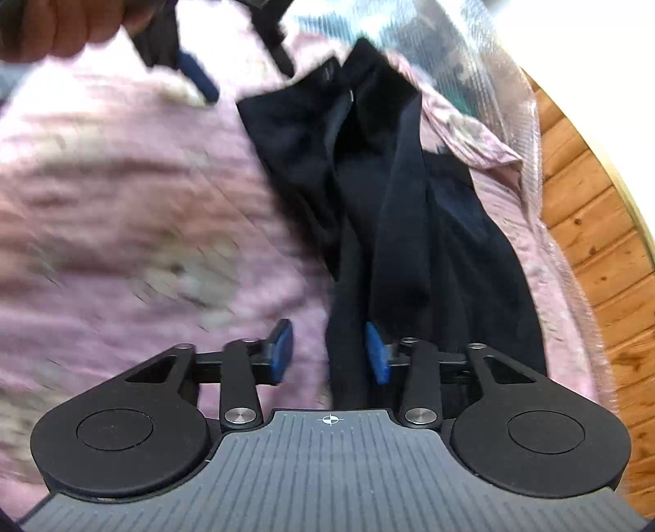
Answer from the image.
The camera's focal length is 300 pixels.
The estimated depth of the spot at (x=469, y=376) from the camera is 3.0 in.
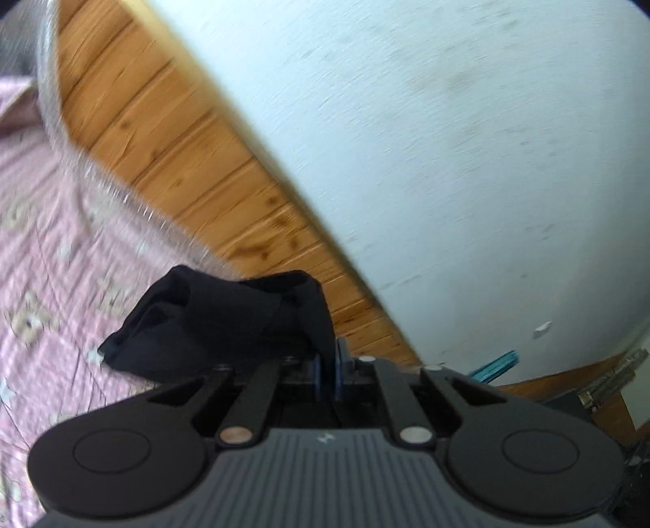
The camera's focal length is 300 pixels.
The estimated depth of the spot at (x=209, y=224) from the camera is 18.5 in.
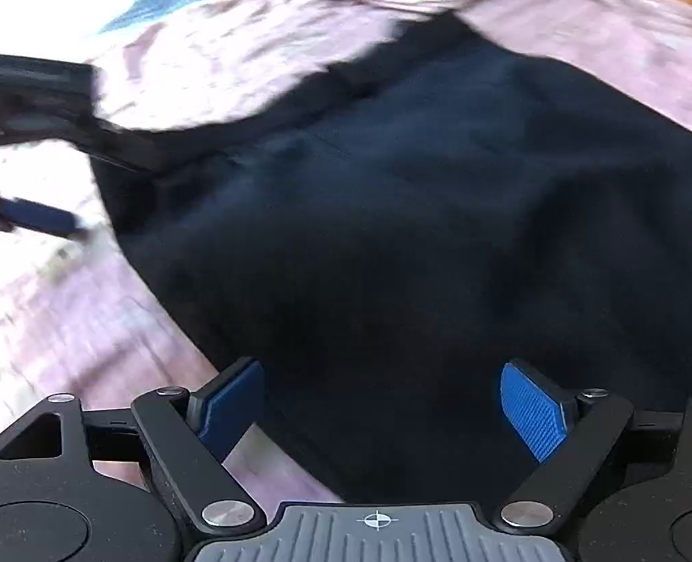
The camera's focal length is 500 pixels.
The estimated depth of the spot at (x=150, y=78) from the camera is 17.2 in.
